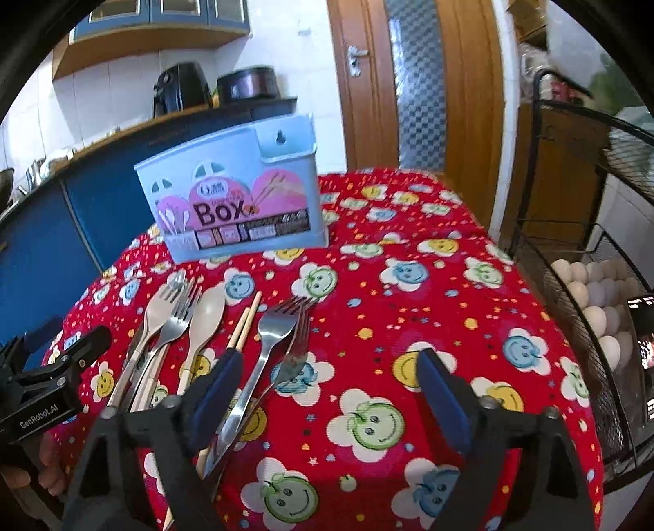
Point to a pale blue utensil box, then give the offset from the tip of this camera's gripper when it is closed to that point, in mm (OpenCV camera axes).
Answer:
[237,204], offset (-85, -110, 86)

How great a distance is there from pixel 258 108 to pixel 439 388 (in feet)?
4.072

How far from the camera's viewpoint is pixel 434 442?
100 mm

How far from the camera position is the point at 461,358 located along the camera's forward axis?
0.435 ft

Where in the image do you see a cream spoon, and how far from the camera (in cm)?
(207, 315), 18.5 cm

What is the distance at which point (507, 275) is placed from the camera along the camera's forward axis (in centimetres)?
18.6

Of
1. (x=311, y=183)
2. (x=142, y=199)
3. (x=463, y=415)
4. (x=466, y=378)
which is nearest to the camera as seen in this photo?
(x=463, y=415)

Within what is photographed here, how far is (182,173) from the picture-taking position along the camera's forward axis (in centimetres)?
19.1

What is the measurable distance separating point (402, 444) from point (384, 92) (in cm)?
137.7

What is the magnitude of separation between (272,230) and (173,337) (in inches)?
5.37

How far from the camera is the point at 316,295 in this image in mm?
198

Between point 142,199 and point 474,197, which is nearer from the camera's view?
point 142,199

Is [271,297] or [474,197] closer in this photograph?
[271,297]

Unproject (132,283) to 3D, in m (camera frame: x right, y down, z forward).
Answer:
(-0.234, -0.001, 0.233)

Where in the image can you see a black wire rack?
[594, 400]

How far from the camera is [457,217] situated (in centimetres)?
28.0

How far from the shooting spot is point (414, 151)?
3.732 ft

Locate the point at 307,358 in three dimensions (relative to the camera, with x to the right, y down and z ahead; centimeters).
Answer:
(-1.3, 4.7, 15.4)

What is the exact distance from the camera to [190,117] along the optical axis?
610mm

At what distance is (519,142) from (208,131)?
1.297 metres
